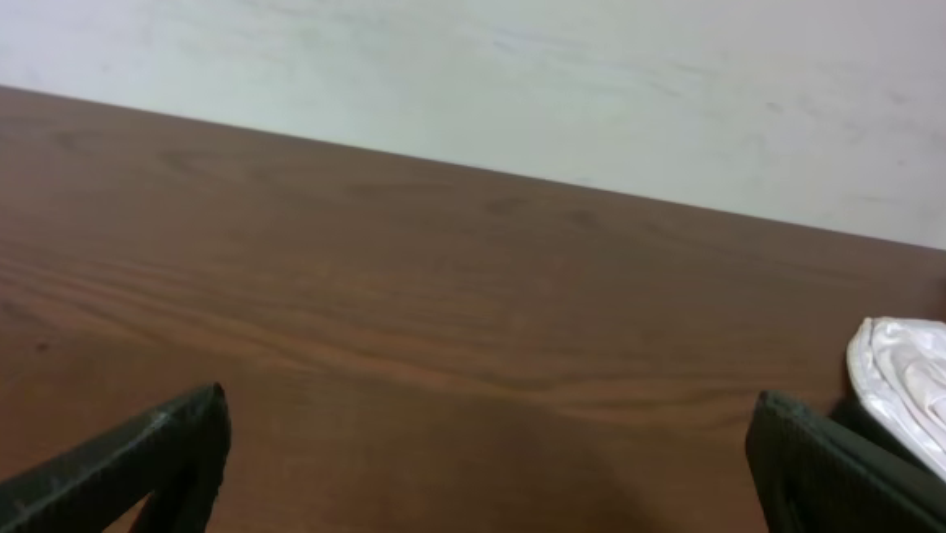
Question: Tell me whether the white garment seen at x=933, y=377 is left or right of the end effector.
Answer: My answer: right.

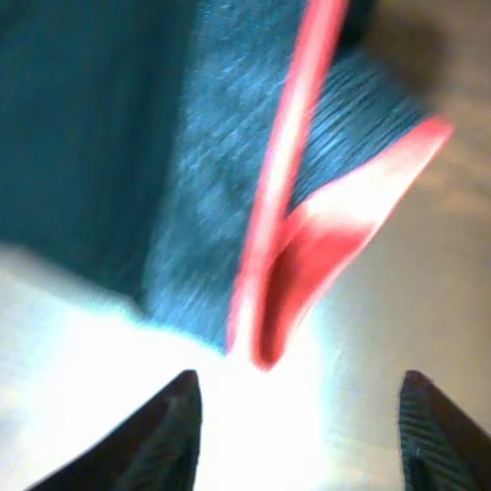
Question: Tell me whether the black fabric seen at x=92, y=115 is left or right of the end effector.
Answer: My answer: left.

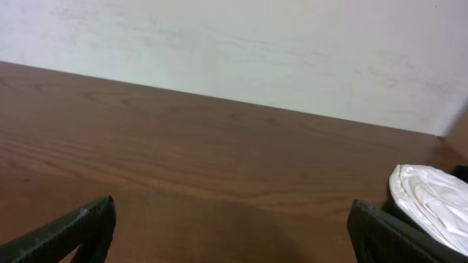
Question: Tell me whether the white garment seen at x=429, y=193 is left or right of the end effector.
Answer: My answer: right.

